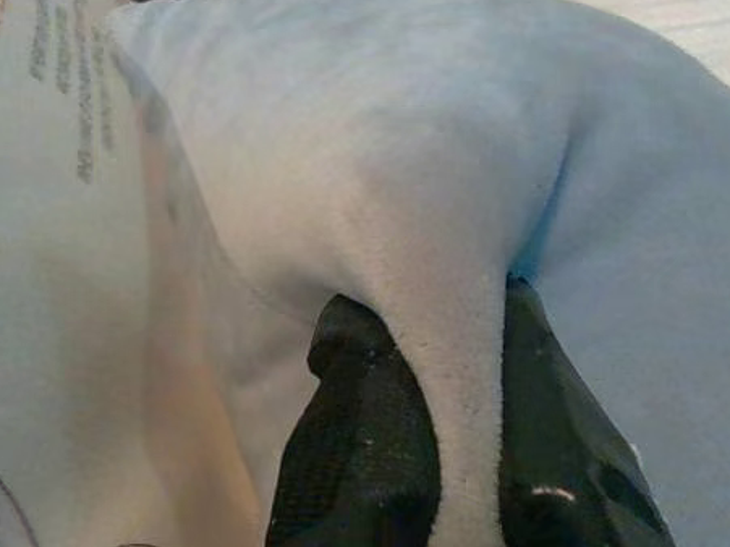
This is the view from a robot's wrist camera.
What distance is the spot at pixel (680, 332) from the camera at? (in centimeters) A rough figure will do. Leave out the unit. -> 11
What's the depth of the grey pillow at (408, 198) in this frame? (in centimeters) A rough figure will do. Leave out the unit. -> 8
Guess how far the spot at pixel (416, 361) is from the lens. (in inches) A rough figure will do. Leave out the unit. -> 3
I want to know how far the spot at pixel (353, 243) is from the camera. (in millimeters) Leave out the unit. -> 75
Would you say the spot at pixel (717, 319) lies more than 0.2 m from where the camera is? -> No.
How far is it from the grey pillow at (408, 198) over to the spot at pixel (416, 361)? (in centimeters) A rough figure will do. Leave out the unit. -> 2
